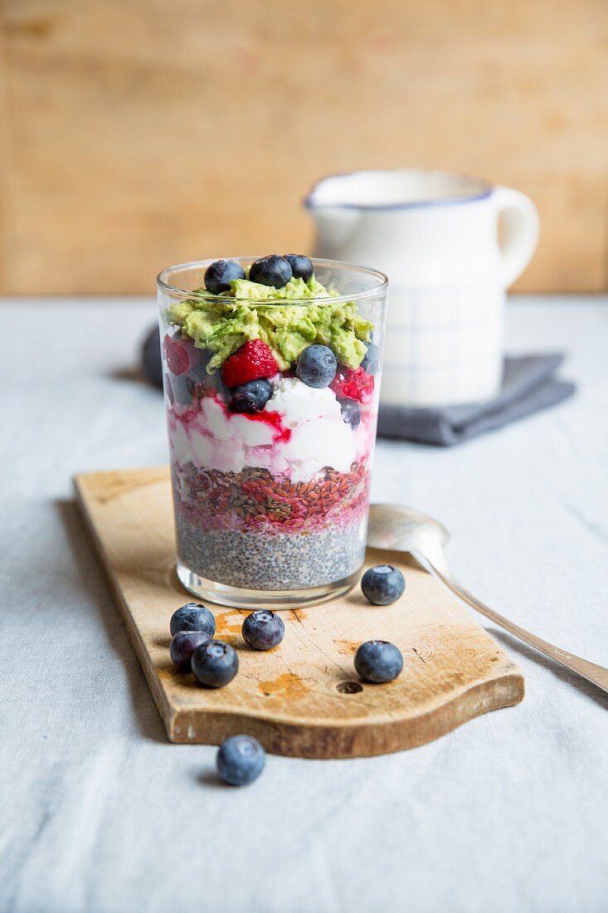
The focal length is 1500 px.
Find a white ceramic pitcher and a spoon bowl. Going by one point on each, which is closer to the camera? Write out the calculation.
White ceramic pitcher: pixel (432, 271), depth ≈ 69.9 cm
Spoon bowl: pixel (402, 529), depth ≈ 56.1 cm
Depths: 56.1 < 69.9
Closer: spoon bowl
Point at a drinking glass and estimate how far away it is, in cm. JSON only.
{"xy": [272, 455], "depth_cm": 49.3}
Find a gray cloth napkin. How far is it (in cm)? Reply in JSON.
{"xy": [482, 417], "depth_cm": 73.0}
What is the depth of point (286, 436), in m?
0.490
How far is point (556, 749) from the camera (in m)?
0.452
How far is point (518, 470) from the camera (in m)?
0.676
